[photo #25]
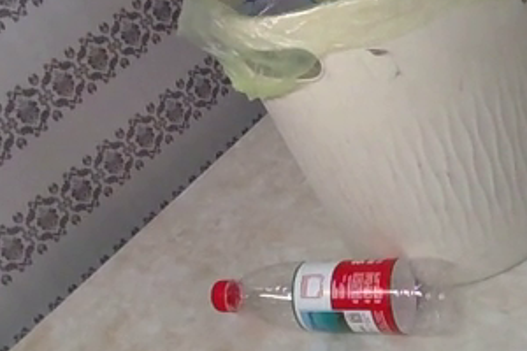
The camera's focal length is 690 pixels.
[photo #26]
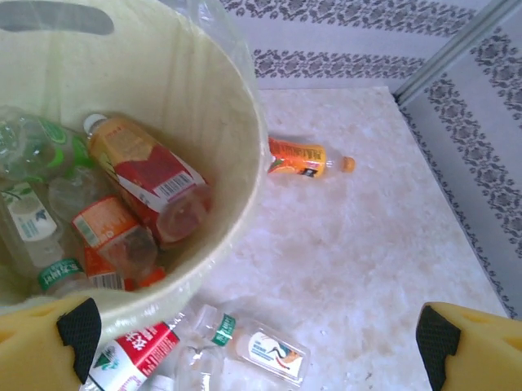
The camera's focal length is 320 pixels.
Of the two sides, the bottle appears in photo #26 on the left.
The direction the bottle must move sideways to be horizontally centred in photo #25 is left.
